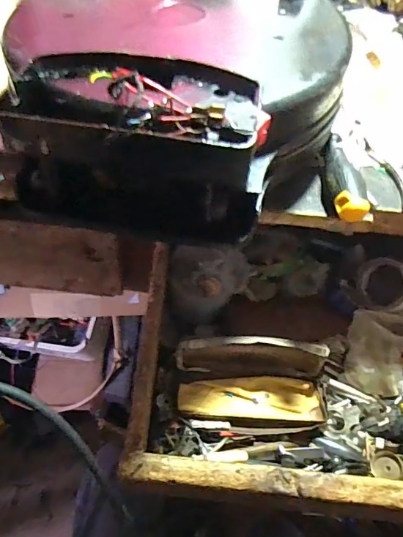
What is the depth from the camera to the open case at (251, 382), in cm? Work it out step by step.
Opposite edges: (174, 355), (328, 363)
Real span parallel to the image plane ≈ 15.8 cm
Span in pixels = √((328 - 174)² + (363 - 355)²) = 154 px
Focal length ≈ 410 px
Depth = focal length × real span / span in pixels = 410 × 15.8 / 154 = 42.1 cm
